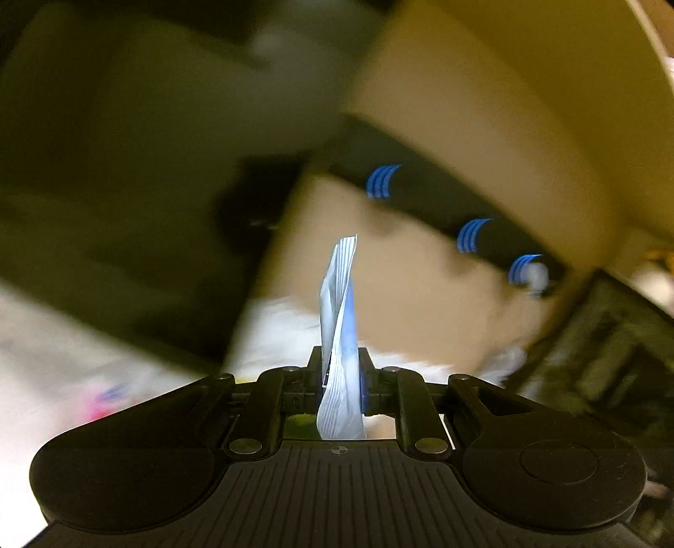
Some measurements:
the surface at 475,523 vs the surface at 411,181, which is further away
Tell me briefly.

That's the surface at 411,181.

the surface at 404,52 vs the surface at 163,146, which is further away
Tell me briefly.

That's the surface at 404,52.

the surface at 479,272 vs the dark screen at 127,169, which is further away
Tell me briefly.

That's the surface at 479,272.

the surface at 304,87 vs the surface at 532,202, which is further away
Tell me briefly.

That's the surface at 532,202.

How far apart, point to point, are the surface at 475,523 and the dark screen at 127,169? In centimetres, please. Tell me briefly.

It comes to 29.4 cm.

